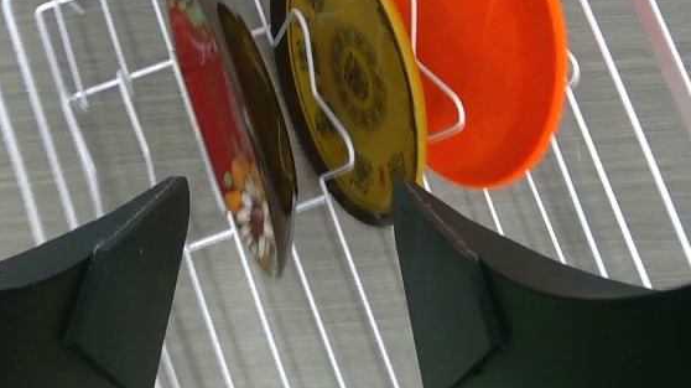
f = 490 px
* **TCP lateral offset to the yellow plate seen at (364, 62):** 3.4cm to the right
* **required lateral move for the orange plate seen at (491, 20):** Right
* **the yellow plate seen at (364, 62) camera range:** 22.3cm
